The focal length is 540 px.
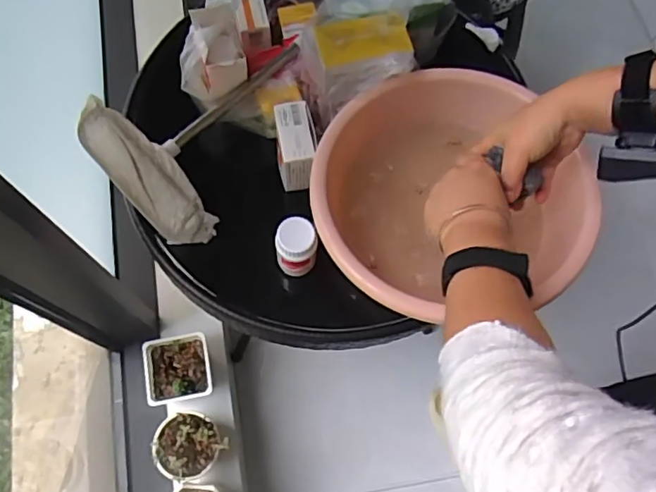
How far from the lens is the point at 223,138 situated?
78.3cm

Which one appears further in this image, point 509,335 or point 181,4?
point 181,4

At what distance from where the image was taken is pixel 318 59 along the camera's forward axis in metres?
0.636

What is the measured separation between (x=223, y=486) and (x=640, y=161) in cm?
87.8

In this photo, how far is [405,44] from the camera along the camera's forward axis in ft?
2.093

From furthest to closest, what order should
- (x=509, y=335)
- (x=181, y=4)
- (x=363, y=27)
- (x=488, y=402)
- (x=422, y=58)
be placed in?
(x=181, y=4) → (x=422, y=58) → (x=363, y=27) → (x=509, y=335) → (x=488, y=402)

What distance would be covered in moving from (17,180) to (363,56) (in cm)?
209.5

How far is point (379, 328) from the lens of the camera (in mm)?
655

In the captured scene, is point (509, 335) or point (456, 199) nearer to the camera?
point (509, 335)

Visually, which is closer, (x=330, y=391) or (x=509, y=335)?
(x=509, y=335)

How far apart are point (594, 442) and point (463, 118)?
528 millimetres

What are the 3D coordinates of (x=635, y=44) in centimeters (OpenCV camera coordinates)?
(90.0, -59.3, 165.8)

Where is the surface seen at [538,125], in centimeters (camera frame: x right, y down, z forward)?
(19.4, -11.1, 51.6)

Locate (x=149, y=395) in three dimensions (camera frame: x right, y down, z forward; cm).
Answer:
(-32.8, 27.6, 98.6)

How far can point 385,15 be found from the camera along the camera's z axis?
644 mm

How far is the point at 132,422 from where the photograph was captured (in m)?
1.000

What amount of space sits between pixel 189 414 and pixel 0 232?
1.793 ft

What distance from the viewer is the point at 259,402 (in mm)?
1176

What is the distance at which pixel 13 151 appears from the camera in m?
2.185

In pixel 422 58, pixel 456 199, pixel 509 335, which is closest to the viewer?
pixel 509 335

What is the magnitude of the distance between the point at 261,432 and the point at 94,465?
33.6 cm

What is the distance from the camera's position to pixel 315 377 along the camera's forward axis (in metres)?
1.200

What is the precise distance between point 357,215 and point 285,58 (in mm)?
238
